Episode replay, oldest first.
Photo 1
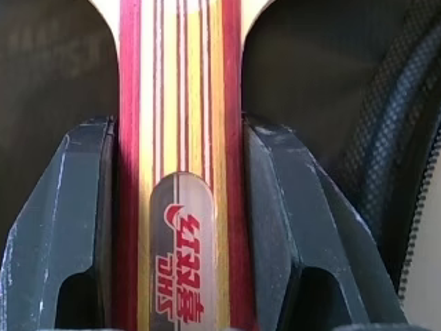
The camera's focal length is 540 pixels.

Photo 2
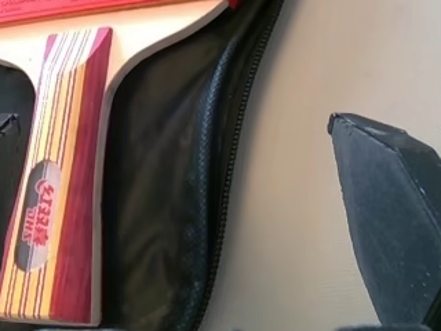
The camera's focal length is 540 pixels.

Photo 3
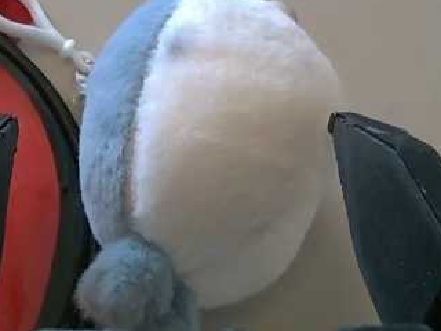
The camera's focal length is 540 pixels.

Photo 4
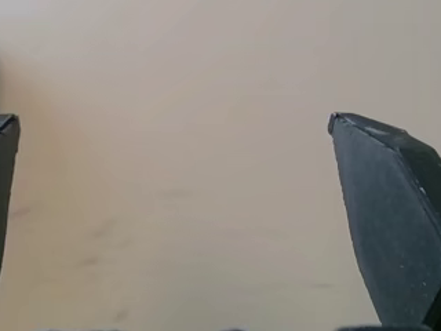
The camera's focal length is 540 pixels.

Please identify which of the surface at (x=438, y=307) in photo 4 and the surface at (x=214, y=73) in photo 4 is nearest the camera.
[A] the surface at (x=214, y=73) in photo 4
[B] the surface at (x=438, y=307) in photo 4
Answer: [B] the surface at (x=438, y=307) in photo 4
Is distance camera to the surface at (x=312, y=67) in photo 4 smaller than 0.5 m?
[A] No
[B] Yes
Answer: [B] Yes
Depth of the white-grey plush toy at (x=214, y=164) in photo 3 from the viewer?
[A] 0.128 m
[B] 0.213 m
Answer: [A] 0.128 m
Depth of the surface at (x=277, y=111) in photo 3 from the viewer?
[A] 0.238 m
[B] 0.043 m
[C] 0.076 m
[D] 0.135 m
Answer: [D] 0.135 m
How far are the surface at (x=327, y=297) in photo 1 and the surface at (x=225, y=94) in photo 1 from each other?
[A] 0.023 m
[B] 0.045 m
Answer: [B] 0.045 m
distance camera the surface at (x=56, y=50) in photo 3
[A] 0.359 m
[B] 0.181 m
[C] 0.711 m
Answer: [B] 0.181 m
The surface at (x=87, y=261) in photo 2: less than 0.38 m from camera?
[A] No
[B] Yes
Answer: [B] Yes
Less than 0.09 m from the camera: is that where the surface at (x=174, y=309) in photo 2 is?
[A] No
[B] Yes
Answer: [A] No
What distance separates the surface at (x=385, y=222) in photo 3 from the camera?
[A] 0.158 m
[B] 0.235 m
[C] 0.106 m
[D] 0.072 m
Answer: [C] 0.106 m
